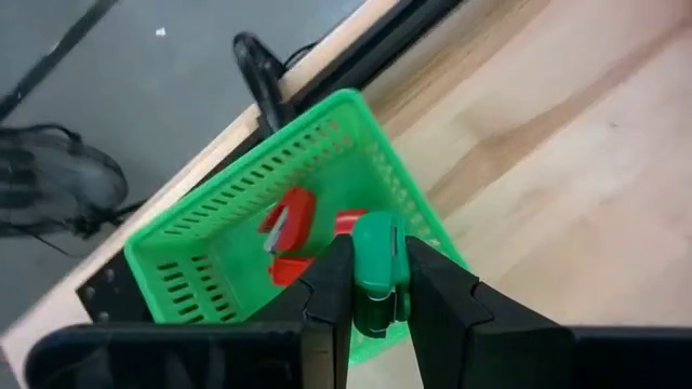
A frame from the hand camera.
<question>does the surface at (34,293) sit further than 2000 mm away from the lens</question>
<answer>nope</answer>
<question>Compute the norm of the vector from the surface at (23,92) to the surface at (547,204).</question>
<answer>I'd say 198.8 cm.</answer>
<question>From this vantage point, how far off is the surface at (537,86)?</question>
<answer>19.8 cm from the camera.</answer>
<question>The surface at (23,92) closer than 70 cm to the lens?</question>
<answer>nope</answer>
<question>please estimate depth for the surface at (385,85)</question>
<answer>Approximately 21.9 cm.</answer>
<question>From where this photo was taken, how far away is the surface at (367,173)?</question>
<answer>Its depth is about 21.5 cm.</answer>
